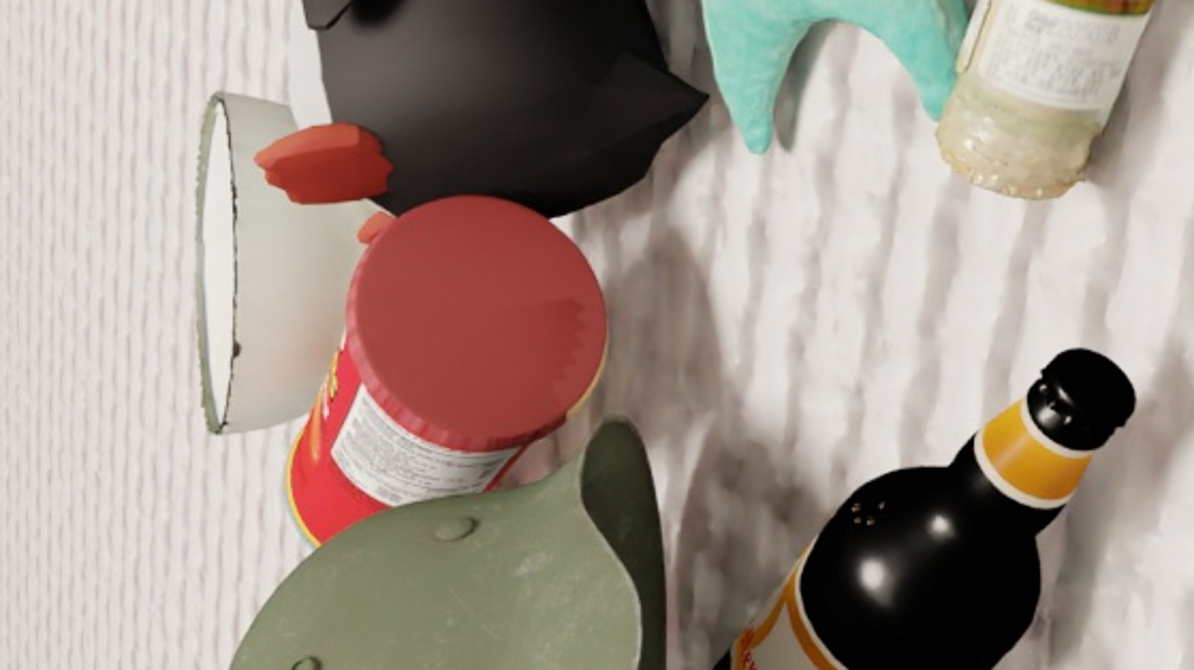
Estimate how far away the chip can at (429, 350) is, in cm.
73.0
